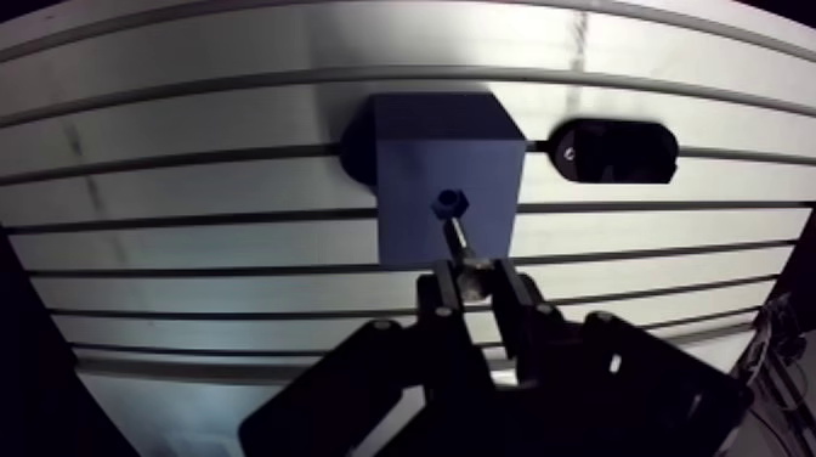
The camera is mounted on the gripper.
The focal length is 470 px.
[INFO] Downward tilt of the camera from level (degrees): 54
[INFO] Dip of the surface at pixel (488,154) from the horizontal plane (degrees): 2
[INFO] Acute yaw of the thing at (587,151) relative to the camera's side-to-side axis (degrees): 14
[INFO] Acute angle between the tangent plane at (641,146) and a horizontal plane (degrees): 73
